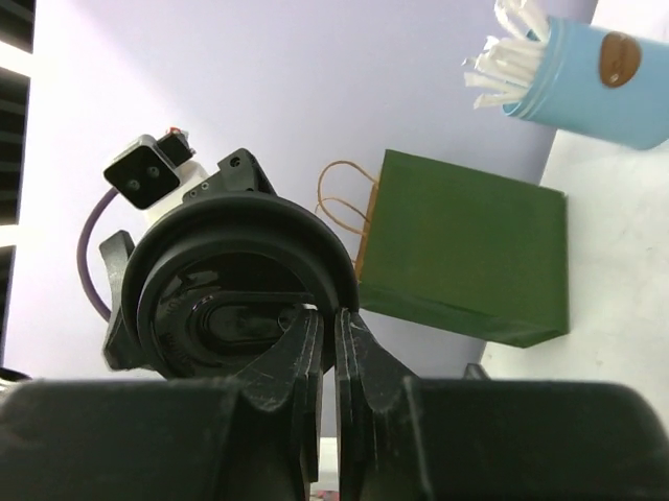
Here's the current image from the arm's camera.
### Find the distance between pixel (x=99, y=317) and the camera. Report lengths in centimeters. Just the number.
81.9

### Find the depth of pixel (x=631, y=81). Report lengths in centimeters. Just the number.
39.3

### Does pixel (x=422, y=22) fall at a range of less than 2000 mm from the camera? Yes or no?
yes

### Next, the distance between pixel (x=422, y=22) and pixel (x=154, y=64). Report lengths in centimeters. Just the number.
47.9

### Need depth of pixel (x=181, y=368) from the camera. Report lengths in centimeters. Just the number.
15.3

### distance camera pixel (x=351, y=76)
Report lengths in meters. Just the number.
0.719

